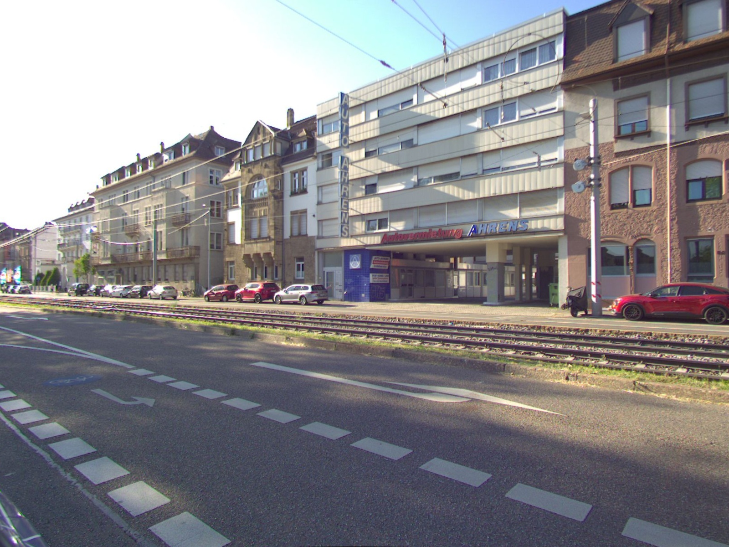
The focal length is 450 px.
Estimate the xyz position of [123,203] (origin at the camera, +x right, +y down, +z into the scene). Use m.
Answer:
(-34.41, -9.63, 64.15)

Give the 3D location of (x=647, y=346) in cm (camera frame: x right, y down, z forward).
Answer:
(707, 176, 1153)

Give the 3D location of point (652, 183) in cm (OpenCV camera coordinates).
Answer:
(1399, -422, 2238)

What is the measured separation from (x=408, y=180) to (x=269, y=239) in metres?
14.7

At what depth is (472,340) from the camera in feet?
39.7

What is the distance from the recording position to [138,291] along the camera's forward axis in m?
50.1

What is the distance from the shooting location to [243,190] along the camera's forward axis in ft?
141

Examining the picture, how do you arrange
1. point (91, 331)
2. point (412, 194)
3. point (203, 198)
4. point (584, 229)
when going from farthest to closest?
point (203, 198)
point (412, 194)
point (584, 229)
point (91, 331)

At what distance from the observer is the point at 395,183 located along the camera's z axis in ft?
107

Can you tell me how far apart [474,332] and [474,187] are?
51.7ft

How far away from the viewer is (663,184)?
2193cm

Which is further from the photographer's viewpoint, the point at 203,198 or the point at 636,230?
the point at 203,198

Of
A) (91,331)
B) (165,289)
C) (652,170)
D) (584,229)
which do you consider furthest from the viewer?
(165,289)

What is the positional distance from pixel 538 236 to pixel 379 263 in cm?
1272

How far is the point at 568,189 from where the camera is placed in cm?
2475

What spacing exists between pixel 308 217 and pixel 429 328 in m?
24.6

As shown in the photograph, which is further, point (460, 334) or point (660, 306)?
point (660, 306)

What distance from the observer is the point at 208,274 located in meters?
42.6

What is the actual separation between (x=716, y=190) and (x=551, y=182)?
285 inches

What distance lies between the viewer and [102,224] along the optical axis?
6723 cm

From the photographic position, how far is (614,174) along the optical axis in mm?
23474

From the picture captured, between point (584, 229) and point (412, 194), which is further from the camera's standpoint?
point (412, 194)

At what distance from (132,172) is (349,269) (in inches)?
1785
